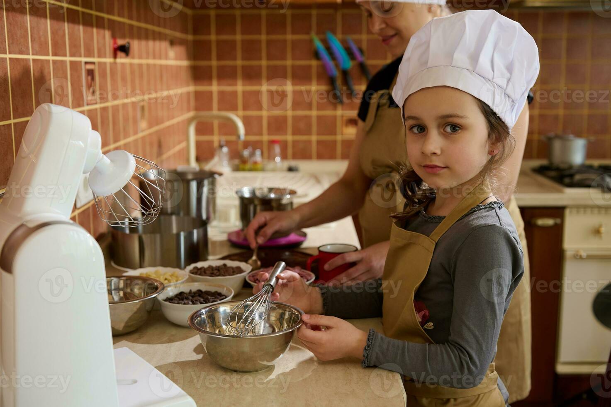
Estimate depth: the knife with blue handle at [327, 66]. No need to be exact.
3.47 metres
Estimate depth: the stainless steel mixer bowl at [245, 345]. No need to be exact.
1.47 metres
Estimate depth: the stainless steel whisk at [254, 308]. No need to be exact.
1.64 metres
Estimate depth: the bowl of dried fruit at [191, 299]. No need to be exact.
1.69 metres
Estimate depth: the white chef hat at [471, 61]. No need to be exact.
1.53 metres
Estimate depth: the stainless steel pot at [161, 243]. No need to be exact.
1.94 metres
